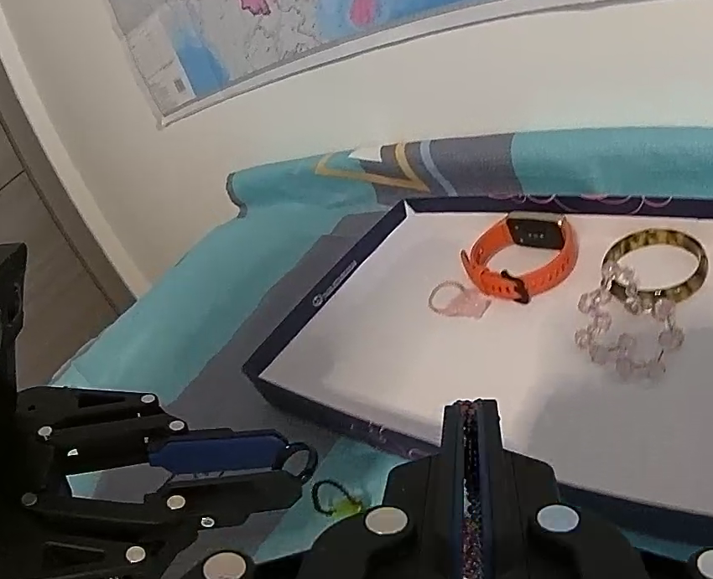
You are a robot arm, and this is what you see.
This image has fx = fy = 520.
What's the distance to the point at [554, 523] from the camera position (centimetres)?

about 7.1 centimetres

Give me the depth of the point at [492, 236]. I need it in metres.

about 0.325 metres

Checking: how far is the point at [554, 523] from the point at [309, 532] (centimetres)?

about 18.8 centimetres

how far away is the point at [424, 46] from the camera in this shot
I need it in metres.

about 0.392 metres

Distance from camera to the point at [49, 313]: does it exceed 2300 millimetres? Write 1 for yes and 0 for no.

0

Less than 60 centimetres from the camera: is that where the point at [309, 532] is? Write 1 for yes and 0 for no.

1

